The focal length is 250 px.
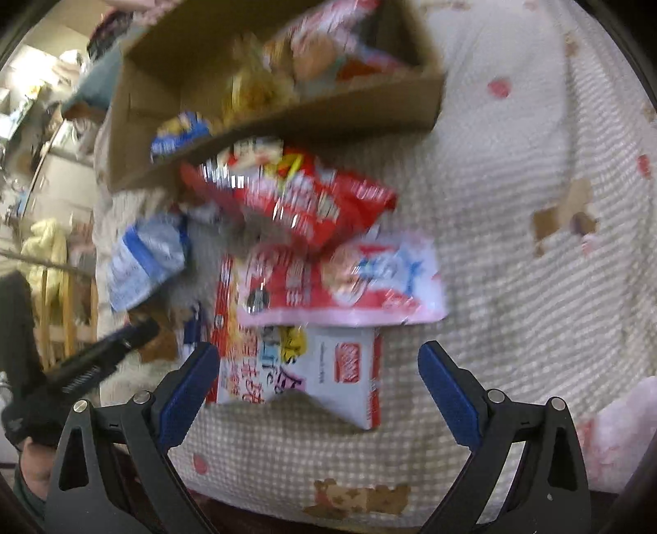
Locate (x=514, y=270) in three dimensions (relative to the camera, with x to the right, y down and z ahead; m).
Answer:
(0.107, -0.001, 0.108)

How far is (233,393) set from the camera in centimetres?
14.4

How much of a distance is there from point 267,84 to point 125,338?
213 millimetres

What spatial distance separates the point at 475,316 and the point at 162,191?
0.322 meters

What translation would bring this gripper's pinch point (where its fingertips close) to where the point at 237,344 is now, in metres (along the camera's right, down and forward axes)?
(-0.050, 0.007, 0.016)

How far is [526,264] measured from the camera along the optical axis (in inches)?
4.10

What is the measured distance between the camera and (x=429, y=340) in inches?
4.95

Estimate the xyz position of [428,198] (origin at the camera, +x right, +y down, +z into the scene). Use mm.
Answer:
(65, -44, 134)

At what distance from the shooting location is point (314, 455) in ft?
0.450

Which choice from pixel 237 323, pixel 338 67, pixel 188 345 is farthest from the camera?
pixel 188 345

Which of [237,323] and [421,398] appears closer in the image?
[421,398]

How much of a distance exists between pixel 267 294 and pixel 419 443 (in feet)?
0.402

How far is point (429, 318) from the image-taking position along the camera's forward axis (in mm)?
110

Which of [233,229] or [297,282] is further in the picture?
[233,229]

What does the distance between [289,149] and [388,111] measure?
6.2 centimetres

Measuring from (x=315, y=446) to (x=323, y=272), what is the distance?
0.116m

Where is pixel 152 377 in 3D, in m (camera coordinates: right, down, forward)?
(-0.181, 0.113, 0.215)

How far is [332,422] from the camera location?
13.8 cm

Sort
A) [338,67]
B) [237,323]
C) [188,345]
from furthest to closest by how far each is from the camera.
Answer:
[188,345], [237,323], [338,67]

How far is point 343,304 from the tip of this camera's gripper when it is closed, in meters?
0.029

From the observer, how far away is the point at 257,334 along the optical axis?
0.139m

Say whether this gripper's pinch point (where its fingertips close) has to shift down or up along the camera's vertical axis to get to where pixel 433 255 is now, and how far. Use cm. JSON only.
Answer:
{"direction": "up", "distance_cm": 4.6}

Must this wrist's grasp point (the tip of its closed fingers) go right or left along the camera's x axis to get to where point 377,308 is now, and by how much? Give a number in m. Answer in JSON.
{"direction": "right", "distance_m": 0.025}

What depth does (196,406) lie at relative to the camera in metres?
0.079

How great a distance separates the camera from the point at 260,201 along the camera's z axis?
100 millimetres

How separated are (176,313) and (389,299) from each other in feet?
0.632
